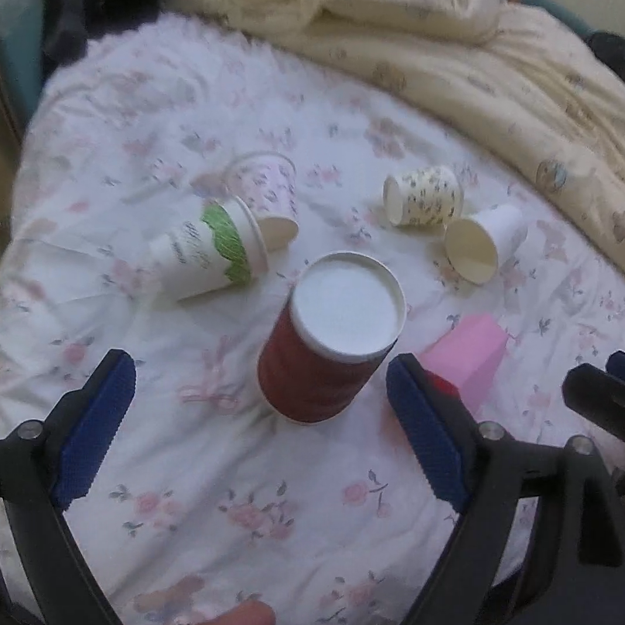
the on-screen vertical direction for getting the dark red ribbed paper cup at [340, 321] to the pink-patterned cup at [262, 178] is up
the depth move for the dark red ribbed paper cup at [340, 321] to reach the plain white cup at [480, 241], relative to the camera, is farther
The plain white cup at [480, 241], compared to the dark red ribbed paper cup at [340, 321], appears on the right side in the image.
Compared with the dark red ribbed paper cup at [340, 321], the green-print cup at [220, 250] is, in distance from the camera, farther.
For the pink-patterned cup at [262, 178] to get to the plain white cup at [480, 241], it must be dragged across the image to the right.
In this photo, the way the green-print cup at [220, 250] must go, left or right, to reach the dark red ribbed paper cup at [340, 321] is right.
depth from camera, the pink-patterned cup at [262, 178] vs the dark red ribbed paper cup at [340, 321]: farther
